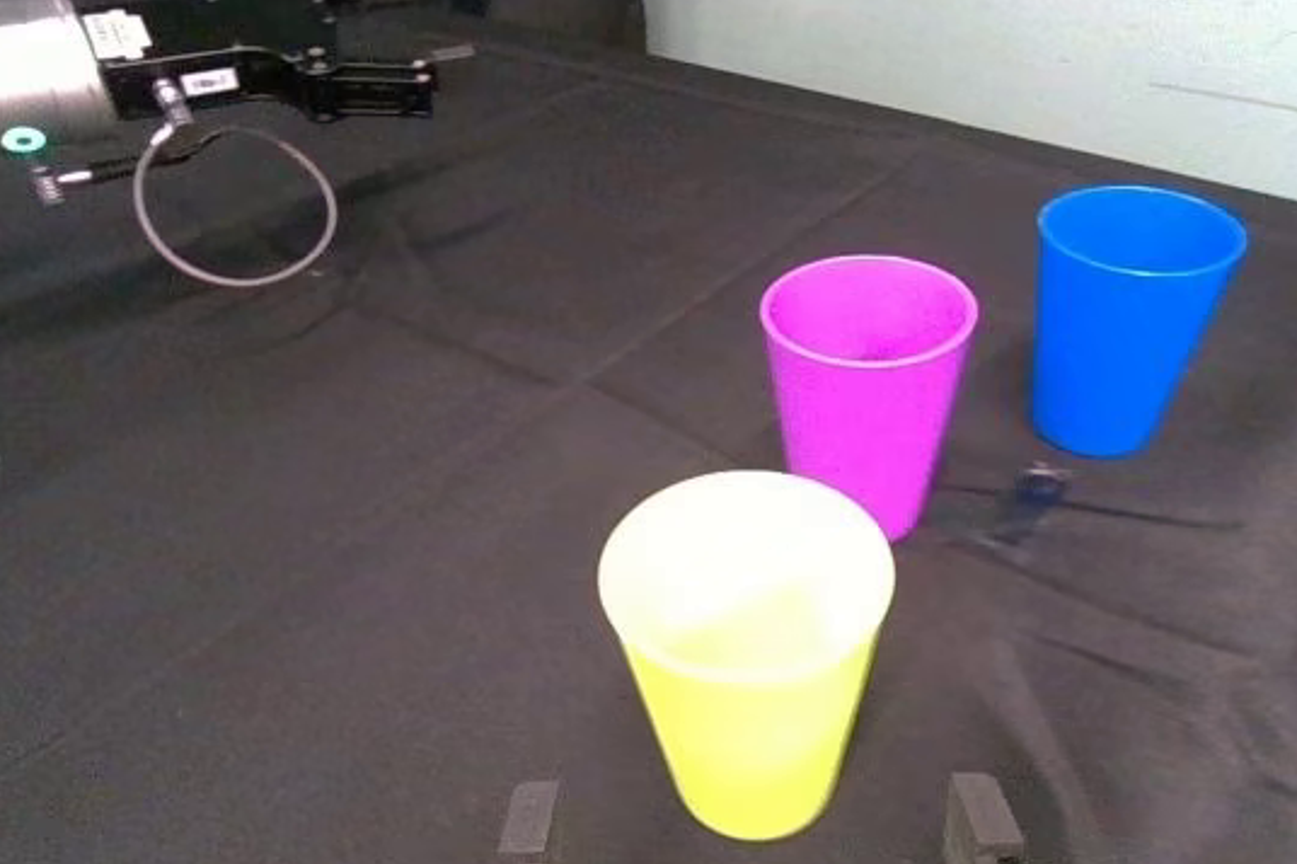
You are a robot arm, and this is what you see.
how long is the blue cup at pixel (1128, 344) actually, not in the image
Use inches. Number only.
3.7
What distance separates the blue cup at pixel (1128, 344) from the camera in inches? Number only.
12.3
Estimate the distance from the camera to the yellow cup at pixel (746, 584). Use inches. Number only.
9.2
